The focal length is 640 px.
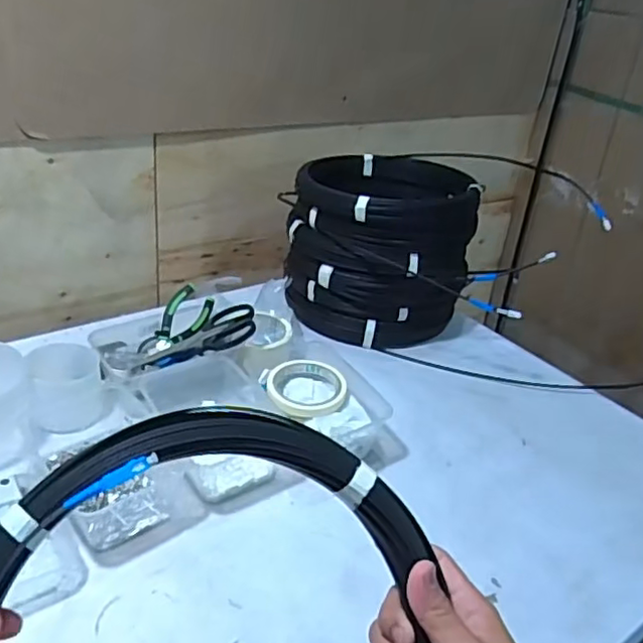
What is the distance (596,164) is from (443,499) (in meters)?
1.019

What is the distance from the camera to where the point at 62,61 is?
0.868 m

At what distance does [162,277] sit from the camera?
1.122 meters

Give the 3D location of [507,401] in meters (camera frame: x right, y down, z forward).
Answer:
(0.252, 0.108, 0.862)

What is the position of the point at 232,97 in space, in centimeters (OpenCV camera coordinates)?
(-14.9, -37.4, 106.1)

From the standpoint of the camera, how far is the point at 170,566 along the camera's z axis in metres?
0.604

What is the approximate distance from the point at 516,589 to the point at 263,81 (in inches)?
33.97

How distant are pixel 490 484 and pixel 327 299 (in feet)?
1.166

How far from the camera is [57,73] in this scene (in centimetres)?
87.1

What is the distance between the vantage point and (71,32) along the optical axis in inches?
33.71

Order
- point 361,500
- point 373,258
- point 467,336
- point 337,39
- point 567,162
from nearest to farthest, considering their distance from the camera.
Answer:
point 361,500 → point 373,258 → point 467,336 → point 337,39 → point 567,162

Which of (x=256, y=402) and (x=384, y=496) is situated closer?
(x=384, y=496)

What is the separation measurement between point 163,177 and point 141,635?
72.2cm

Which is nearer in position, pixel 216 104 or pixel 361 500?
pixel 361 500

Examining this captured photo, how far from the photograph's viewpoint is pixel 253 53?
105.2 centimetres

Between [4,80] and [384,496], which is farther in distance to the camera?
[4,80]

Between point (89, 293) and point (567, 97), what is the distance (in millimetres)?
1128

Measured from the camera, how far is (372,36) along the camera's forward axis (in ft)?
3.794

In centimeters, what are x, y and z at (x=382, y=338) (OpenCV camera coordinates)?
(9.1, 2.5, 95.3)

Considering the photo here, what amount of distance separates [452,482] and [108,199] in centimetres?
67.5

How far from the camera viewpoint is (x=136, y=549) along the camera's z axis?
0.616m

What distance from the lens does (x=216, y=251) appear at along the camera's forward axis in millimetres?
1159

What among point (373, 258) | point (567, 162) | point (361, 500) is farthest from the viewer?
point (567, 162)
